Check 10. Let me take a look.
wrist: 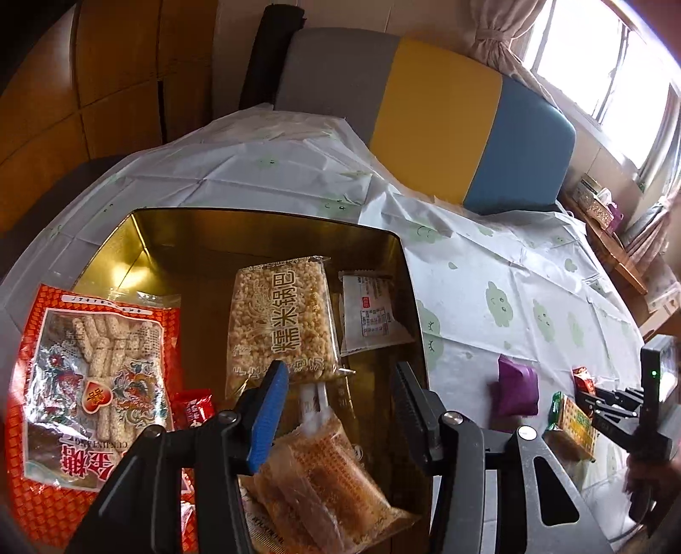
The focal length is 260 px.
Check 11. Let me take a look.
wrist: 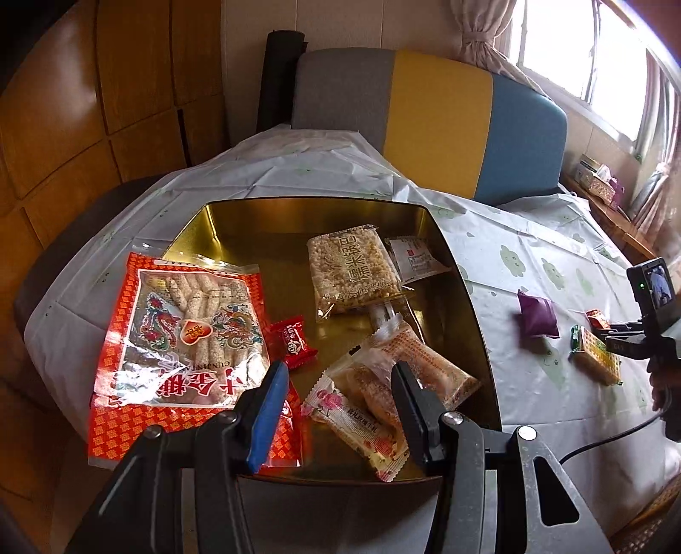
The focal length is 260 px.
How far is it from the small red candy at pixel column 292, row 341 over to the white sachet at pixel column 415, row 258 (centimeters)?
14.4
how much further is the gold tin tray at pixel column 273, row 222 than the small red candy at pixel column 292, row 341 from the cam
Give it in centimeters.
11.3
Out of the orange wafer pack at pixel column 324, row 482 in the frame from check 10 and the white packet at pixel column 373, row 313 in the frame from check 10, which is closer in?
orange wafer pack
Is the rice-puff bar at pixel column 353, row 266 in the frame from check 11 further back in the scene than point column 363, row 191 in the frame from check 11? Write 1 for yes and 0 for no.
0
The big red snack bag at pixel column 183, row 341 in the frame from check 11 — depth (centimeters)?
16.9
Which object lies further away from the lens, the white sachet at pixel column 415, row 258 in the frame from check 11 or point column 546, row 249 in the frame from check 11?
point column 546, row 249 in the frame from check 11
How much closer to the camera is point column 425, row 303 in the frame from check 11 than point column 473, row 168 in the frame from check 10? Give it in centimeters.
48.1
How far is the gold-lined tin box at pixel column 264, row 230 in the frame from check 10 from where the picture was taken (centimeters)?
22.9
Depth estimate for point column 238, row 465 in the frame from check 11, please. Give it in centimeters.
6.1
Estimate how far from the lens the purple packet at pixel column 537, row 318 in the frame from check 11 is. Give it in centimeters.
21.9
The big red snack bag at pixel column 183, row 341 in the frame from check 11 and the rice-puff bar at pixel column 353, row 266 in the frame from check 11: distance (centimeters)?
15.7
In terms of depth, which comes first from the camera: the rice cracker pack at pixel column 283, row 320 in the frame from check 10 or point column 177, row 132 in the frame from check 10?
rice cracker pack at pixel column 283, row 320 in the frame from check 10
